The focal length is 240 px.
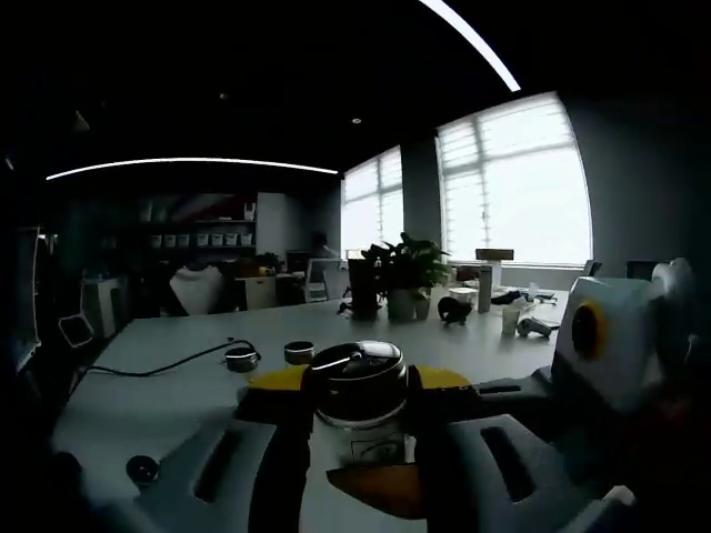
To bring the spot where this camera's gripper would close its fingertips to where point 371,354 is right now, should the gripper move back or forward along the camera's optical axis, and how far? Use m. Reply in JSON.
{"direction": "back", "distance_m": 0.022}

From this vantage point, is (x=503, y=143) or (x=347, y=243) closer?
(x=503, y=143)

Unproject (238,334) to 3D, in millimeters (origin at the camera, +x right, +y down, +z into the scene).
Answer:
(-437, 248, 709)

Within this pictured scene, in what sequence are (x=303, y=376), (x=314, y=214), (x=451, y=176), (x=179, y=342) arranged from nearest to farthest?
1. (x=303, y=376)
2. (x=179, y=342)
3. (x=451, y=176)
4. (x=314, y=214)

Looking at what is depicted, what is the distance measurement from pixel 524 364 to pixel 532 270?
1.756 meters

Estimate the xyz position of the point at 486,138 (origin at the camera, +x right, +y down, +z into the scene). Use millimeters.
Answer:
(1344, -1374, 2027)

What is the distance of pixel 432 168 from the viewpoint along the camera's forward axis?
8.507 feet

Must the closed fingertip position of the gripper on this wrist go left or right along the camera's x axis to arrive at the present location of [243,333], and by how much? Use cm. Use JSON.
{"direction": "left", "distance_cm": 41.9}

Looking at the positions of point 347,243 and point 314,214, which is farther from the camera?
point 314,214

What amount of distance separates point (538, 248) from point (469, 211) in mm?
873

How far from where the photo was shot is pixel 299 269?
3277mm

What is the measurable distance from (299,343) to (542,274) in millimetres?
2154

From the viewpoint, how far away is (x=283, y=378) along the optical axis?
0.288 ft

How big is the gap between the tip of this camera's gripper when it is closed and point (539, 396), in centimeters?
11.4

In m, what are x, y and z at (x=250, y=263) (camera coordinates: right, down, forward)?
(-1.430, -0.003, 2.730)

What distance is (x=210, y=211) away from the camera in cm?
405.7

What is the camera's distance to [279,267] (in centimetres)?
317.3

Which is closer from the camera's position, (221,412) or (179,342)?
(221,412)

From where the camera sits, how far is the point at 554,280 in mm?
1552

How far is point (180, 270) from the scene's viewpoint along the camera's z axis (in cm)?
94.8

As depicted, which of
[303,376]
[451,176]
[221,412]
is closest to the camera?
[303,376]

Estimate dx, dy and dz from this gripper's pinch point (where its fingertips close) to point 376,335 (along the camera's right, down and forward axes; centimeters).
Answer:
(4.6, 19.2, 63.6)

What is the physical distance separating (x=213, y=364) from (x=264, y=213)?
15.713 feet

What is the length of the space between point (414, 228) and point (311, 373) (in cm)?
291.4

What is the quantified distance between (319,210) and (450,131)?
3.411 meters

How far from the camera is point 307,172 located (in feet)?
15.569

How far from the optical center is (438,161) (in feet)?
8.272
